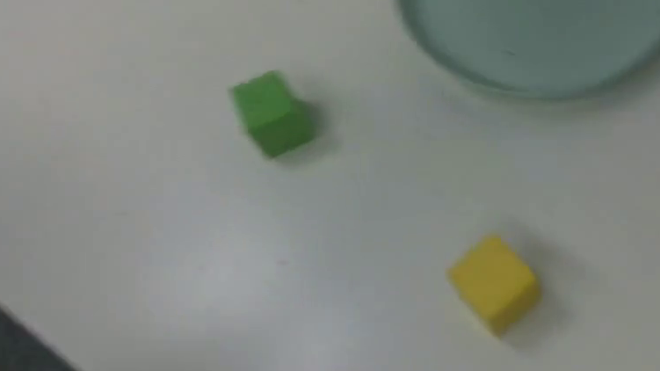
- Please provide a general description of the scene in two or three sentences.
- Two small cubes, one green and one yellow, rest on a smooth, pale surface. Part of a round, pale blue-green dish is visible at the upper right, and a dark area appears in the lower left corner. The image is somewhat blurry.
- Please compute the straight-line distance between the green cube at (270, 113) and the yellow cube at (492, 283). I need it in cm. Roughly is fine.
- 18 centimetres
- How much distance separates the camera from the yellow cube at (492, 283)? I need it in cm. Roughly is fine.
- 41 centimetres
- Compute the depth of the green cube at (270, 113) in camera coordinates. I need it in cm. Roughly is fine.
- 50 centimetres
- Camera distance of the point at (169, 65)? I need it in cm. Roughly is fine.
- 59 centimetres
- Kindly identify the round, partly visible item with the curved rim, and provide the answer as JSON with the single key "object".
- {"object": "plate or shallow dish"}
